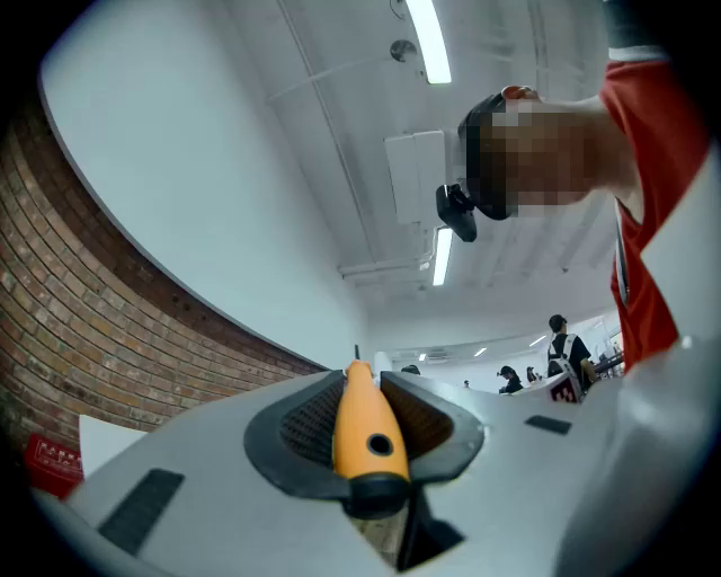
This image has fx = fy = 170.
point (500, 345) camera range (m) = 3.9
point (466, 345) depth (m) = 3.1
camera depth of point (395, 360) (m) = 4.3
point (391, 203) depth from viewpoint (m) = 2.2
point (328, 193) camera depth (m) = 1.9
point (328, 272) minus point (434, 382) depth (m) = 2.1
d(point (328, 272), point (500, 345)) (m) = 5.1
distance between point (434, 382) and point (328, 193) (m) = 2.3
